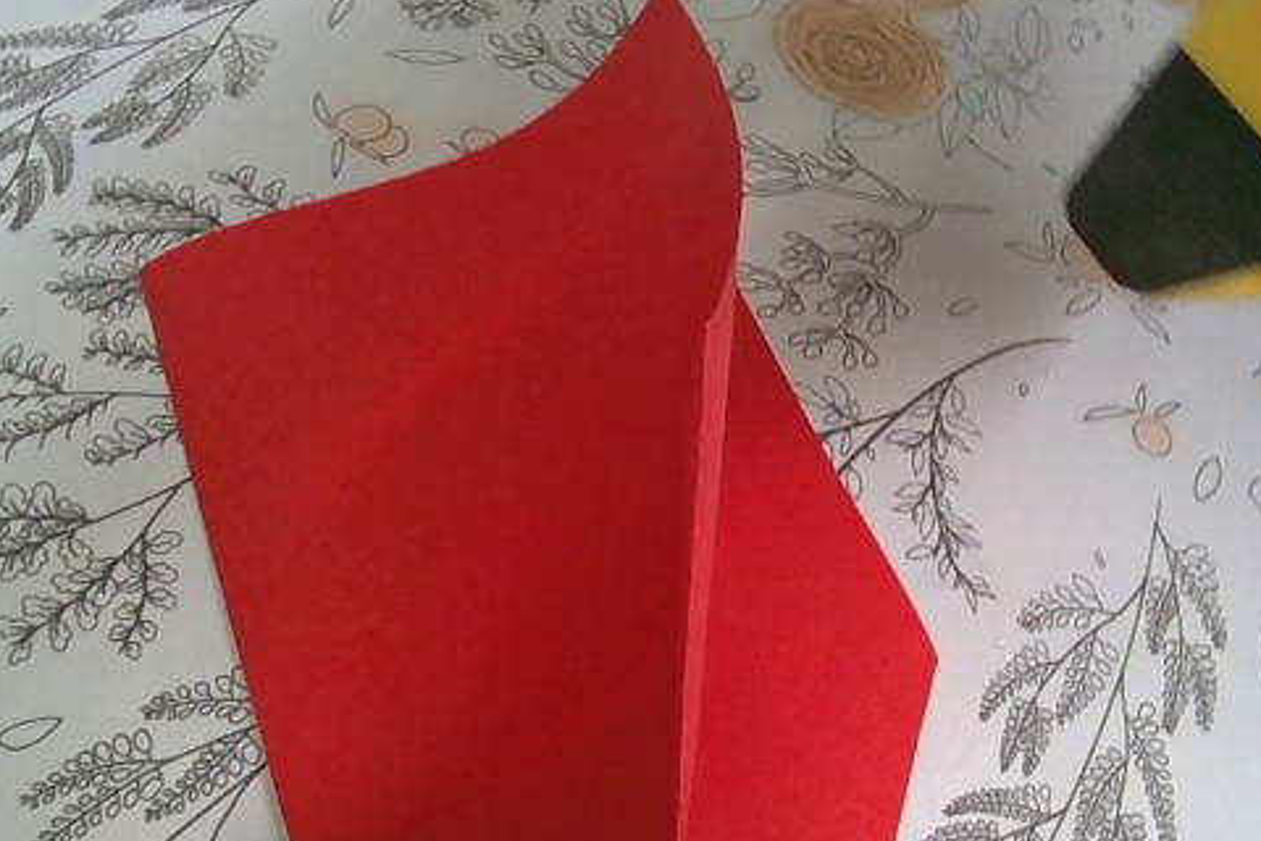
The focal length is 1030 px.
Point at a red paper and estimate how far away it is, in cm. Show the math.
Position in the image: (545, 558)
Endpoints: (226, 600), (812, 442)
Size in pixels = √((812 − 226)² + (600 − 442)²) = 607 px
Real size ≈ 9.2 cm
Distance from the camera = focal length × real size ÷ size in pixels = 1030 × 9.2 ÷ 607 = 15.6 cm
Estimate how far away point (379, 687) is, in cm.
13.3
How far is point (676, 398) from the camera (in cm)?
15.6
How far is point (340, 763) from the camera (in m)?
0.13
